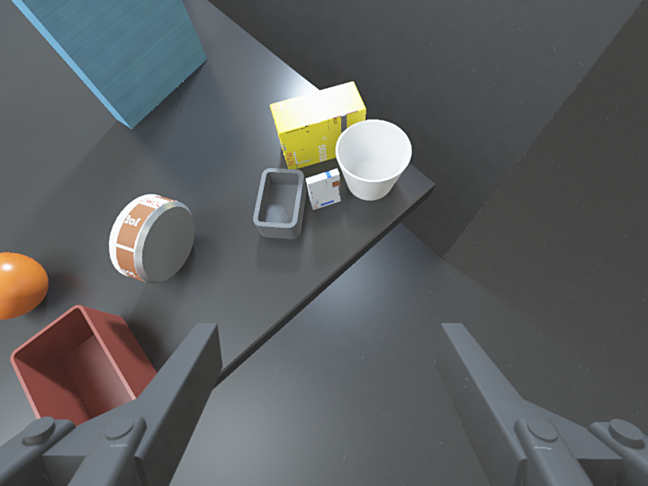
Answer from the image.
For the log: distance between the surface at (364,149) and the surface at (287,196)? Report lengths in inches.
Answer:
4in
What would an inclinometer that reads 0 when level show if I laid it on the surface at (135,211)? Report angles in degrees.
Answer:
14°
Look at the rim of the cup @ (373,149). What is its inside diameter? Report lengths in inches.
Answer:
3in
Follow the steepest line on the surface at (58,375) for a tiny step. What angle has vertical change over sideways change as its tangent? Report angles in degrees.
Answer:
90°
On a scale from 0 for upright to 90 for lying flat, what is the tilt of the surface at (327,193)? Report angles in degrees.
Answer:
0°
